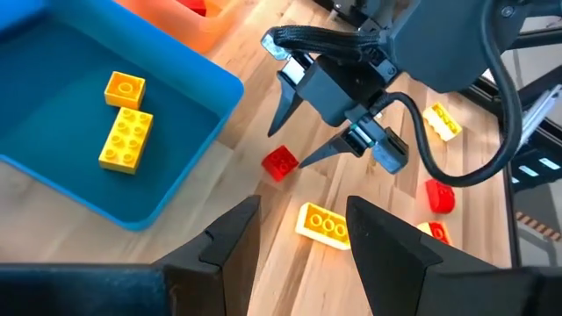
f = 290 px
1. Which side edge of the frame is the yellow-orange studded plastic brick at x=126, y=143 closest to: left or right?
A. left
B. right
A. left
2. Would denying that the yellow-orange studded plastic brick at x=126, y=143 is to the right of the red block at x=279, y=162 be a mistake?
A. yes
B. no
B. no
